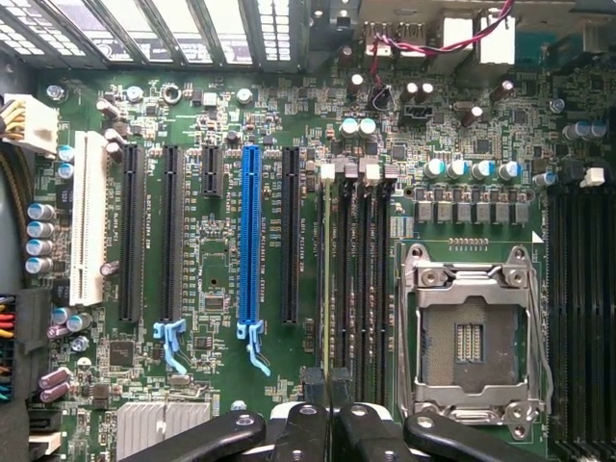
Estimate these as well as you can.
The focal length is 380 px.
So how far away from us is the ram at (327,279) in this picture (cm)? About 20 cm
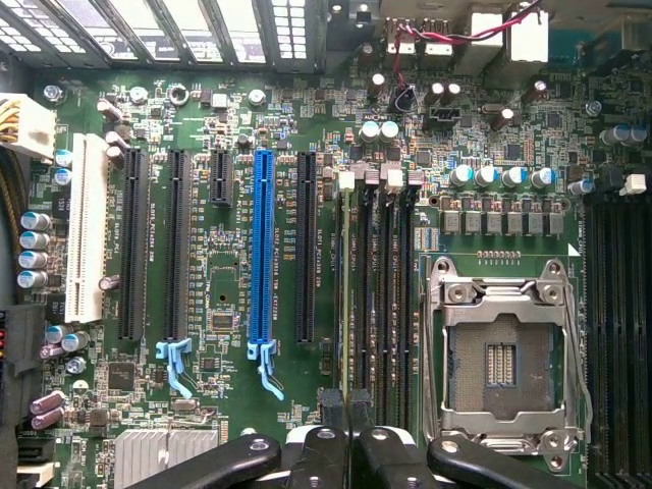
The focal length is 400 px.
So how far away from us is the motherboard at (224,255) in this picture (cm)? About 20 cm
